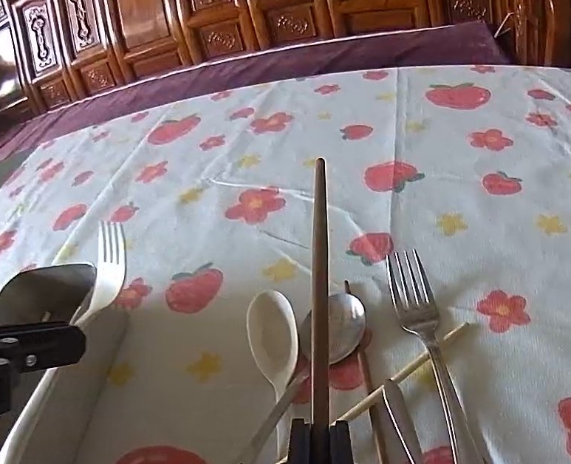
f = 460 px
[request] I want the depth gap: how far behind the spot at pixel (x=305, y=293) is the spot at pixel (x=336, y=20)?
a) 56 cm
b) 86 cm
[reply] b
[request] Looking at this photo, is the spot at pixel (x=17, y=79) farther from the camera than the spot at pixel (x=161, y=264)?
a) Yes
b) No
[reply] a
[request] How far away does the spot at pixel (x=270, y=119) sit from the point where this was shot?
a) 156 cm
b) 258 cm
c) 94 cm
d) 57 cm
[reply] d
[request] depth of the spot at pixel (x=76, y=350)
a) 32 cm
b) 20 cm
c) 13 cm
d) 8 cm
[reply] b
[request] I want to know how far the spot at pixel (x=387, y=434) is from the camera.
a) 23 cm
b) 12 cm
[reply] a
